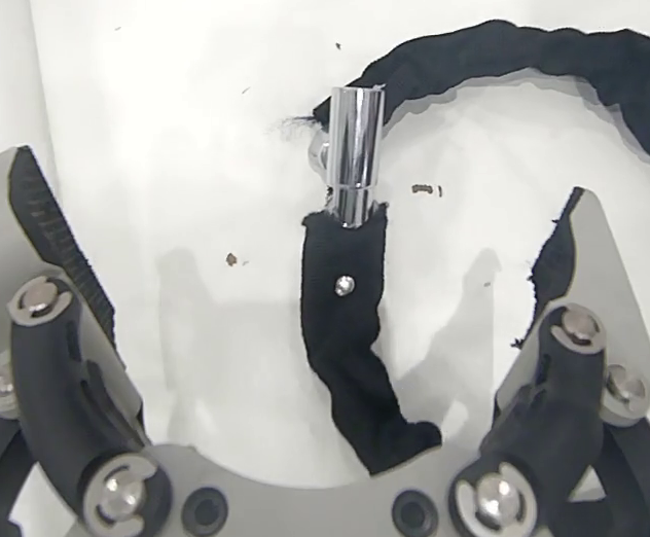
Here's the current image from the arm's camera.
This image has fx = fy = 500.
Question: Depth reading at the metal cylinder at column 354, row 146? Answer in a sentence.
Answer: From where the picture was taken, the metal cylinder at column 354, row 146 is about 6.5 inches away.

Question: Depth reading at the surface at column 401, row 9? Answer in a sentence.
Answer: From where the picture was taken, the surface at column 401, row 9 is about 8.3 inches away.

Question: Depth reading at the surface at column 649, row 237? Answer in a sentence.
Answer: From where the picture was taken, the surface at column 649, row 237 is about 7.3 inches away.

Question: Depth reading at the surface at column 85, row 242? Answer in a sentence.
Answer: From where the picture was taken, the surface at column 85, row 242 is about 8.2 inches away.

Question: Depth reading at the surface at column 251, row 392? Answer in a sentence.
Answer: From where the picture was taken, the surface at column 251, row 392 is about 7.5 inches away.

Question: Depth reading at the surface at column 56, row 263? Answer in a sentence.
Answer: From where the picture was taken, the surface at column 56, row 263 is about 3.7 inches away.

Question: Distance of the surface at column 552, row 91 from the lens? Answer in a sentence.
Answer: Measured from the camera, the surface at column 552, row 91 is 7.7 inches away.

